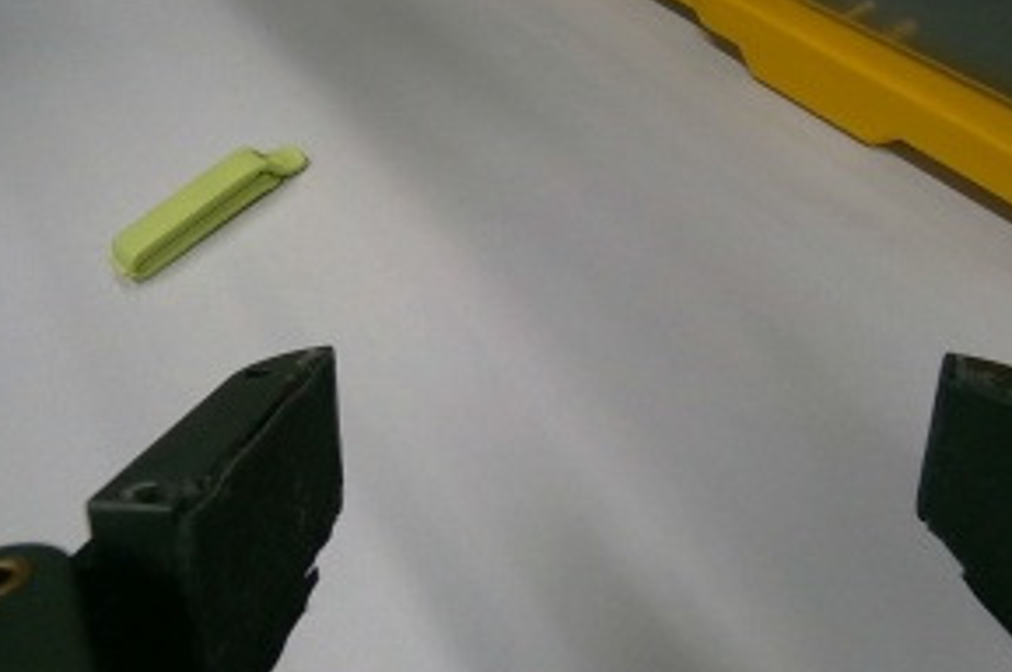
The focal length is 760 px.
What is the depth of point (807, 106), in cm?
24.4
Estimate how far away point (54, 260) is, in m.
0.24
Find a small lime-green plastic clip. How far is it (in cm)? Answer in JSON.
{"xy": [250, 169], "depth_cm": 24.0}
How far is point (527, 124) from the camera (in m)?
0.26
